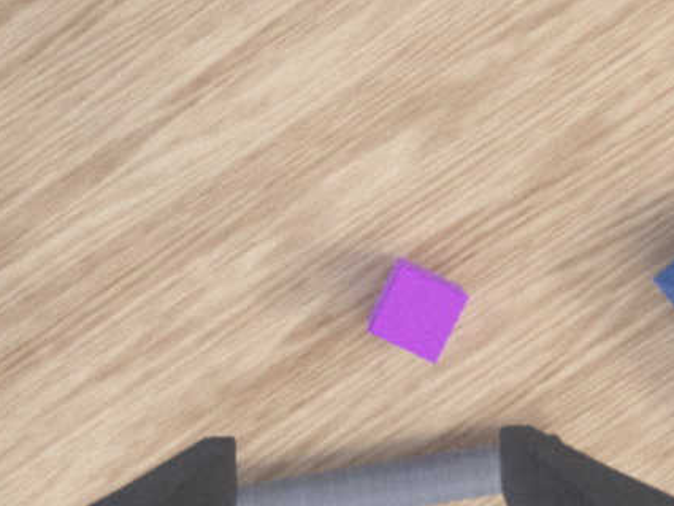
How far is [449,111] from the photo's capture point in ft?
0.830

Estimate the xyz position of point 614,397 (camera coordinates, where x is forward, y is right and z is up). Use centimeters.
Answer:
(26.1, 9.8, -5.1)

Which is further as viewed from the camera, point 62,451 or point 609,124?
point 62,451

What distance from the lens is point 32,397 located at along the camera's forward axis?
0.890ft

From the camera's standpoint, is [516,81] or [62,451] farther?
[62,451]

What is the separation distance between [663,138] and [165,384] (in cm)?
19.4

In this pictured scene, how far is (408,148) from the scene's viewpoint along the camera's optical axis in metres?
0.255

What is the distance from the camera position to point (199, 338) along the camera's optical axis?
0.266m

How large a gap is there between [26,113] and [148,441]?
12.2 cm

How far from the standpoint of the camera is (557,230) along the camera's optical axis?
255 millimetres

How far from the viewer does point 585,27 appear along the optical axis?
24.8 centimetres

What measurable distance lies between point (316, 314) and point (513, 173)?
3.33 inches

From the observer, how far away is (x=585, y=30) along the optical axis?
0.248 meters

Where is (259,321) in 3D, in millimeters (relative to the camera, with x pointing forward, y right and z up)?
(264, -27, -24)

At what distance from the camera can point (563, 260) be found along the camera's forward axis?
0.842 feet

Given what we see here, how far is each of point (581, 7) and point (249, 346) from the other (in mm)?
165
